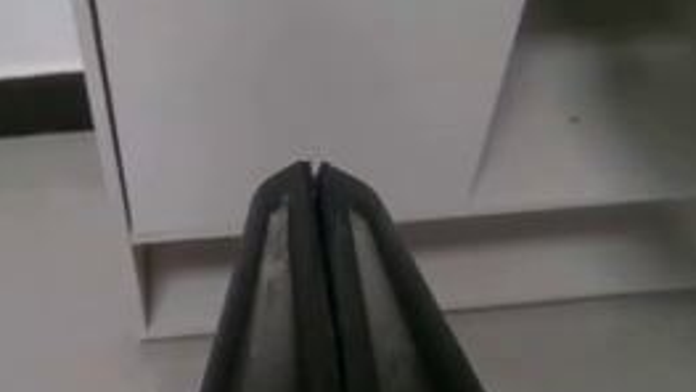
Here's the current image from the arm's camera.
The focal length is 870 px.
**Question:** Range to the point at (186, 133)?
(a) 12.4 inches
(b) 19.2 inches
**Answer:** b

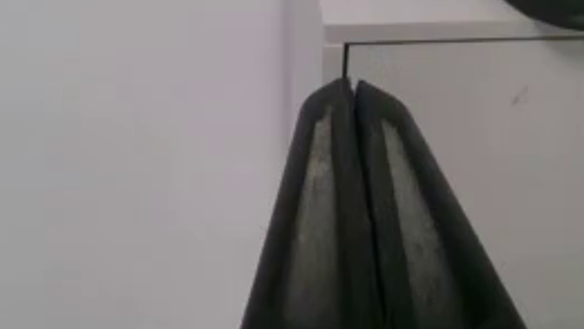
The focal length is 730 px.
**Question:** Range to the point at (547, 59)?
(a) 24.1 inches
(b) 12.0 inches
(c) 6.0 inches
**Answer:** b

